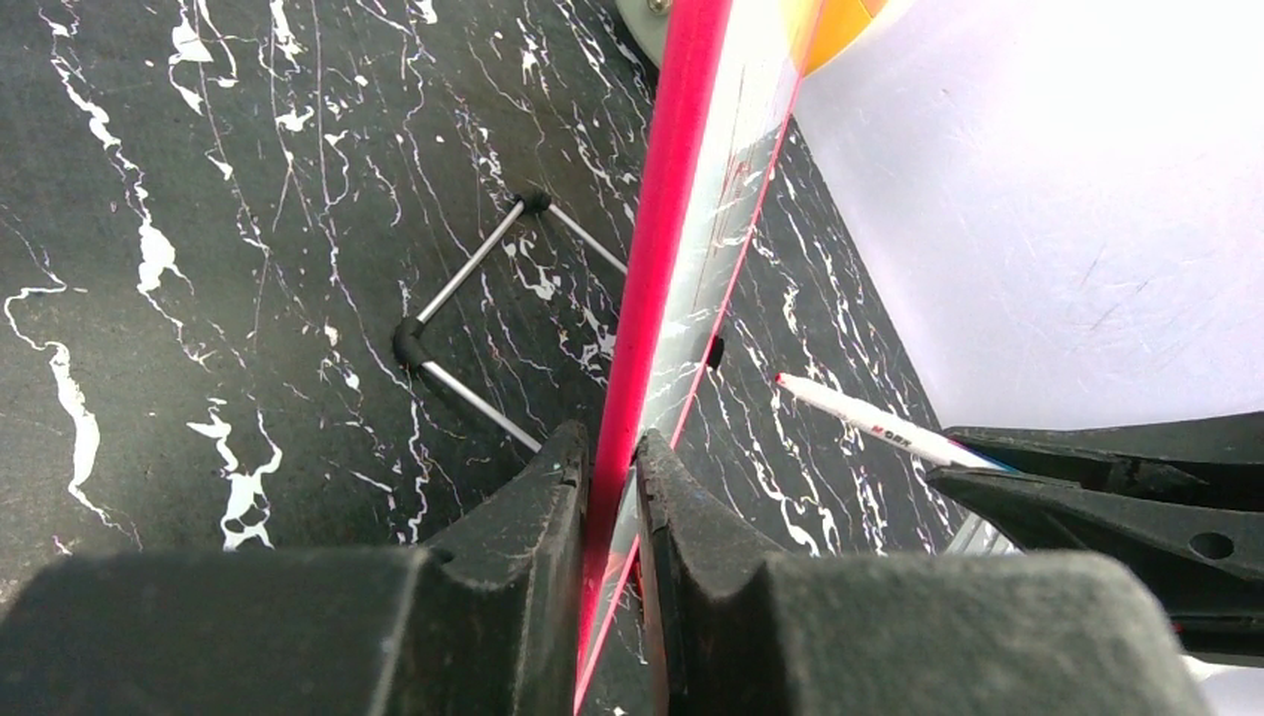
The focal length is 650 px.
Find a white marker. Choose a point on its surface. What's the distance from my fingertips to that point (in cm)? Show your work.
Where the fingertips would meet: at (609, 441), depth ≈ 14.9 cm
White marker: at (918, 440), depth ≈ 23.8 cm
Forward = object depth − fingertip depth = 23.8 − 14.9 = 8.9 cm
Right of the fingertips ≈ 11.3 cm
Down from the fingertips ≈ 1.1 cm
Straight-line distance = √(forward² + right² + down²) = √(8.9² + 11.3² + 1.1²) = 14.4 cm
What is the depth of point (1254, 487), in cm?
20.1
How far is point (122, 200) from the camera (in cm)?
23.8
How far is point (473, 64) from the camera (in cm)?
40.9
